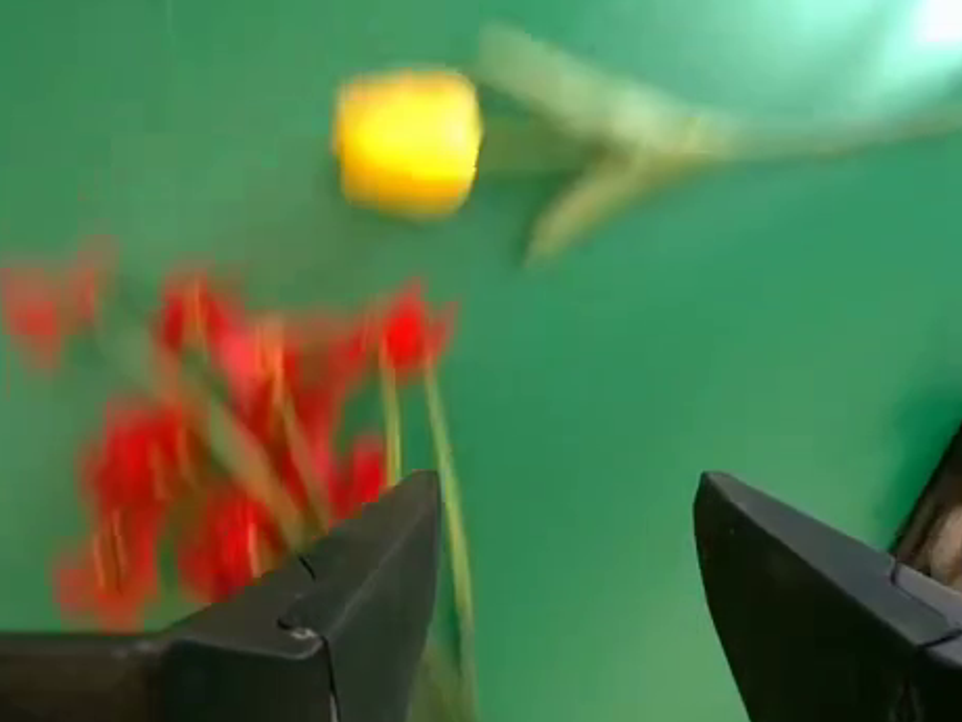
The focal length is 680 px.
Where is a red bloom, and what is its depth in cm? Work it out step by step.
Location: (417, 331)
Edge pixels: (388, 306), (438, 356)
Span in pixels = sqrt((438 - 388)^2 + (356 - 306)^2) = 71 px
True span ≈ 2.6 cm
Distance from the camera = focal length * true span / span in pixels = 680 * 2.6 / 71 = 24.9 cm
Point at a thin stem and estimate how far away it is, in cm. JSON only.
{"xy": [459, 545], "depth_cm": 25.6}
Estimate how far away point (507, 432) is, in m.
0.263
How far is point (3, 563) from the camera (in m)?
0.205
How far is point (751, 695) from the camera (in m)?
0.086
